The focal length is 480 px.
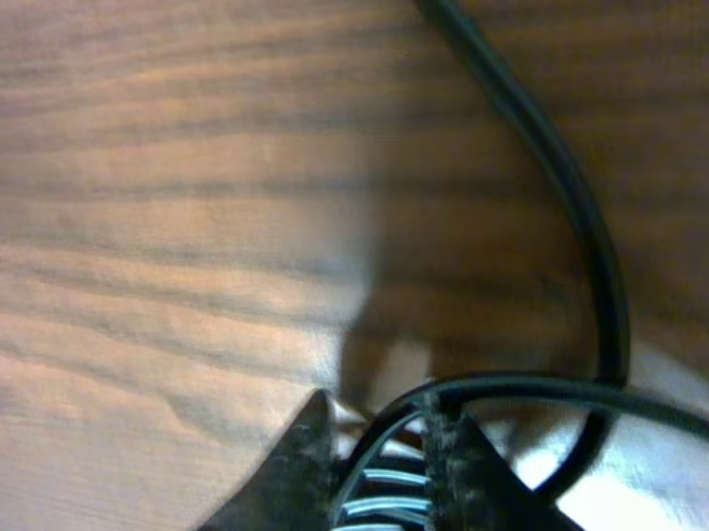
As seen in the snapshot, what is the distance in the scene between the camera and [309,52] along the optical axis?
0.280ft

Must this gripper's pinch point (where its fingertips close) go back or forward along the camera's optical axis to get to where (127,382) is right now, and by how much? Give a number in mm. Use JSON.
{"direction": "forward", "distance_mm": 33}

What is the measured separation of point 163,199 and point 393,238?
0.174 feet

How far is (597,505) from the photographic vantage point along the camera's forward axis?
0.296 feet

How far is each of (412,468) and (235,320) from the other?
5.0 cm

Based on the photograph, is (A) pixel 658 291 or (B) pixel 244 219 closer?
(A) pixel 658 291

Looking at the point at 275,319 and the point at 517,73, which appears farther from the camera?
the point at 275,319

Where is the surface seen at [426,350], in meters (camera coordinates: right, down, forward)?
(0.014, 0.017, 0.094)

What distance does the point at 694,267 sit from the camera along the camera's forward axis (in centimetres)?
7.3

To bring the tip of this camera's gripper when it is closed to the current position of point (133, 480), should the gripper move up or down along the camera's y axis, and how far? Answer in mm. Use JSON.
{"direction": "down", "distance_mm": 27}

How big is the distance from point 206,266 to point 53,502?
0.369ft

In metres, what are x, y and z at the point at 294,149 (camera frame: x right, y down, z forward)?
(-0.011, -0.022, 0.092)

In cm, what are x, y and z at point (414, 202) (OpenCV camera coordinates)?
(1.1, -1.1, 8.6)

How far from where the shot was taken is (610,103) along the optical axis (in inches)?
2.79

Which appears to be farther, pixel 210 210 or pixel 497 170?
pixel 210 210

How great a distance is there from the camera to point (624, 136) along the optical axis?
0.07 m

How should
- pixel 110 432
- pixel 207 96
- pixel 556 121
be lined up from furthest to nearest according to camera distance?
pixel 110 432
pixel 207 96
pixel 556 121

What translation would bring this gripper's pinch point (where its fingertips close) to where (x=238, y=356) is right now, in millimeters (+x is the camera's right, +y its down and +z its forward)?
(-30, -13, 17)

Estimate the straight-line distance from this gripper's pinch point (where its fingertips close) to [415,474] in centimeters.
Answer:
1.6

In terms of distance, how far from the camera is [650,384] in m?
0.08

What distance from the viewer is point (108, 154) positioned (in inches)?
4.26

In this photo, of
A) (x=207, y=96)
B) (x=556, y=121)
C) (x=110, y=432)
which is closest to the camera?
(x=556, y=121)

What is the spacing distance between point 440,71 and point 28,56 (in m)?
0.09

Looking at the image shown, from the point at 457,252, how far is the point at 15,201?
11.2cm

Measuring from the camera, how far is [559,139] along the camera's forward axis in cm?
7.5

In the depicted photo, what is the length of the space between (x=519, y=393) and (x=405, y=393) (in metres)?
0.02

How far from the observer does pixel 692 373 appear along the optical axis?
7.7 cm
